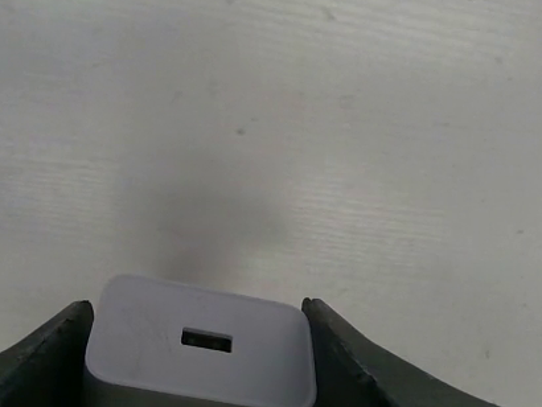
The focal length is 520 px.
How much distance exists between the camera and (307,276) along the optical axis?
0.205 meters

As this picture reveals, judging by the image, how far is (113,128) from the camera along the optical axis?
7.04 inches

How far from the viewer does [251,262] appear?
20.1 cm

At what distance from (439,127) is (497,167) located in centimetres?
2.9

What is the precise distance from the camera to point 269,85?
0.181m

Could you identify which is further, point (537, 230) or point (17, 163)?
point (537, 230)

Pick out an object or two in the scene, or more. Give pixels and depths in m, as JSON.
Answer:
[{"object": "bare table", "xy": [220, 99], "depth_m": 0.181}, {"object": "plug", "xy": [200, 393], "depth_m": 0.105}]

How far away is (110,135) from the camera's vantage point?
180 millimetres

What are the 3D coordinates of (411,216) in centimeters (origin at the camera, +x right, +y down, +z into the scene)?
(5.4, 0.5, 20.3)

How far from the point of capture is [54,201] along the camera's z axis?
0.184m

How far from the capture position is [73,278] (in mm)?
194

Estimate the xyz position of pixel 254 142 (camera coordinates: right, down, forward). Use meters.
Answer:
(-0.006, -0.022, 0.187)

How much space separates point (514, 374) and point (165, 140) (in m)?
0.181

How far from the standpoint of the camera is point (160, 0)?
0.169 m

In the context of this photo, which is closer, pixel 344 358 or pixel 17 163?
pixel 344 358

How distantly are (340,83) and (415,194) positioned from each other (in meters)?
0.052

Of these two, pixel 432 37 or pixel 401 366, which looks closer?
pixel 401 366
